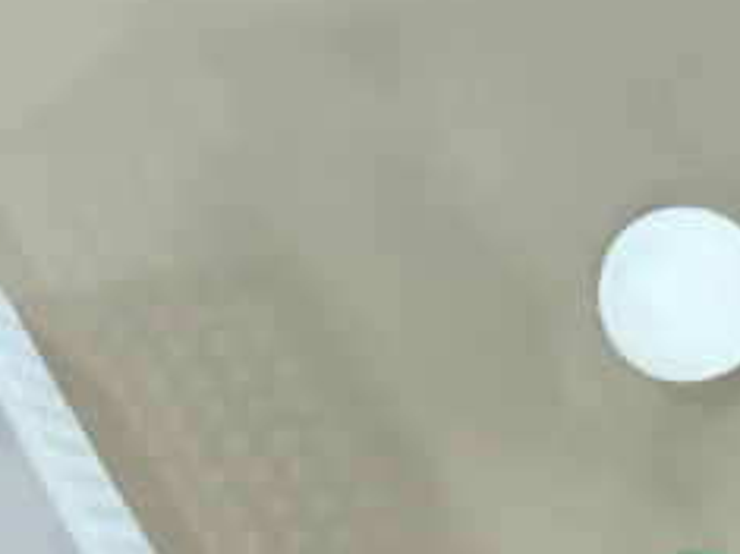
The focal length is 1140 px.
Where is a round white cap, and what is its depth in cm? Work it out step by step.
Location: (688, 288)
Endpoints: (686, 209), (686, 379)
Size in the image = 379 - 209 = 170 px
Real size: about 5.2 cm
Depth = focal length * real size / size in the image = 1140 * 5.2 / 170 = 34.9 cm
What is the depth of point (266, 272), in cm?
36.5
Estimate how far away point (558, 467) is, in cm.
33.9
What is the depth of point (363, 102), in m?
0.373
